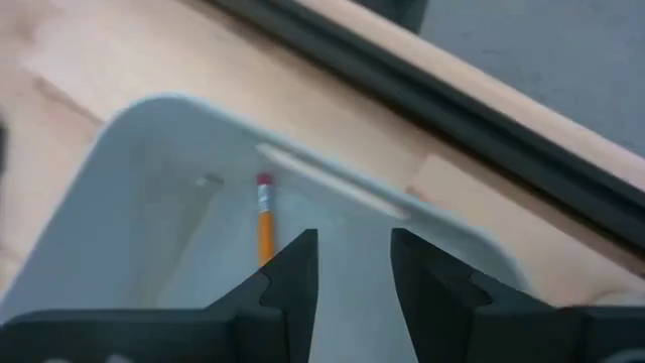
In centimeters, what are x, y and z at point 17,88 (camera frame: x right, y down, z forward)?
(-19.4, -6.0, 20.6)

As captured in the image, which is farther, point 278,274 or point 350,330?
point 350,330

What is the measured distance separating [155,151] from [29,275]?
58 millimetres

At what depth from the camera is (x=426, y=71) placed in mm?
160

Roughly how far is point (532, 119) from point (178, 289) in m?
0.20

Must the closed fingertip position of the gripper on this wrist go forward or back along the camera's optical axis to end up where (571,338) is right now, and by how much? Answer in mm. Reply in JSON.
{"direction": "back", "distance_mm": 71}

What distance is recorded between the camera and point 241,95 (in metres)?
0.19

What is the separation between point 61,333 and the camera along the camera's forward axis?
36mm

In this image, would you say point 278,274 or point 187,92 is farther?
point 187,92

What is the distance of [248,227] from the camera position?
0.566 ft

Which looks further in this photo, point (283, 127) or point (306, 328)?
point (283, 127)

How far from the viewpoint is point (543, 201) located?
15.9 cm

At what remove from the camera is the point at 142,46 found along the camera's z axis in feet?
0.66

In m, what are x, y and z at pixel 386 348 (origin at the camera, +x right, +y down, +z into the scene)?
(0.030, 0.079, 0.156)

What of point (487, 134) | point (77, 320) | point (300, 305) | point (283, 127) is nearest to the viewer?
point (77, 320)

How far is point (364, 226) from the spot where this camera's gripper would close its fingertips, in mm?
58

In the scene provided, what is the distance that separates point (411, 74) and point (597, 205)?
102mm

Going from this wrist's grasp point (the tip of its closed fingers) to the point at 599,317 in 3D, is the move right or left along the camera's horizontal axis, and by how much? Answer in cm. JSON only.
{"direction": "right", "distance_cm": 1.9}

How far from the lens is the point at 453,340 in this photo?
66 mm

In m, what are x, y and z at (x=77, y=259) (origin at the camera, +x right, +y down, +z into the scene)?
(-0.092, 0.028, 0.121)

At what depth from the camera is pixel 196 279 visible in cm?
17.1

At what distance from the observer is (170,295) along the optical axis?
171mm

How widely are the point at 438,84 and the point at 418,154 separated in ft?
0.12

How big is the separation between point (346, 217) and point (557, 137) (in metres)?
0.11

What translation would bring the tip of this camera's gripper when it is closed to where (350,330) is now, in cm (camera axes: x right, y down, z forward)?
(0.2, 5.3, 5.0)

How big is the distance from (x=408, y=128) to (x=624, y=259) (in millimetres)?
116

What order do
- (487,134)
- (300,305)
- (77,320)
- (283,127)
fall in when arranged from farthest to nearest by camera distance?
(283,127) > (487,134) > (300,305) > (77,320)
